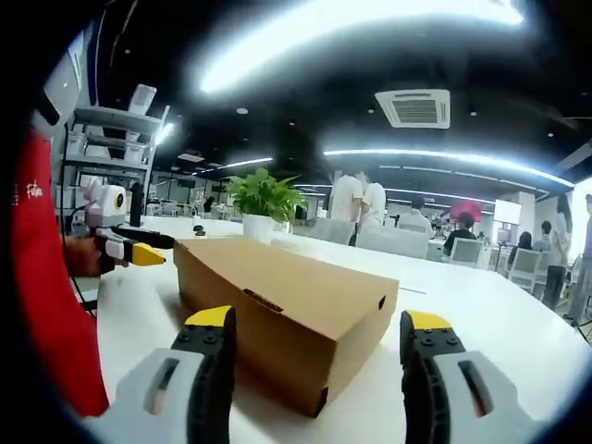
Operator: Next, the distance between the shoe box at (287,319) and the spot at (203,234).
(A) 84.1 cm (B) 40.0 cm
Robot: (A)
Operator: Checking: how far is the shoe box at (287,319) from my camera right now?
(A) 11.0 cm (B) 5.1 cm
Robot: (A)
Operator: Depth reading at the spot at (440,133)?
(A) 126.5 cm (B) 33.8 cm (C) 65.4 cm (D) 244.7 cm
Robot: (D)
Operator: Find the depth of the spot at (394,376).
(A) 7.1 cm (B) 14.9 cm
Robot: (B)
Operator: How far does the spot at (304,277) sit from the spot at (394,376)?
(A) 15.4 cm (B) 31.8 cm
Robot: (A)
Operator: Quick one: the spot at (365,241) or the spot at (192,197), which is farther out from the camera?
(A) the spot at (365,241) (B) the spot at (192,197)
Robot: (B)
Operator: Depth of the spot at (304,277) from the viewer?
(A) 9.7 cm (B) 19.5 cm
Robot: (B)
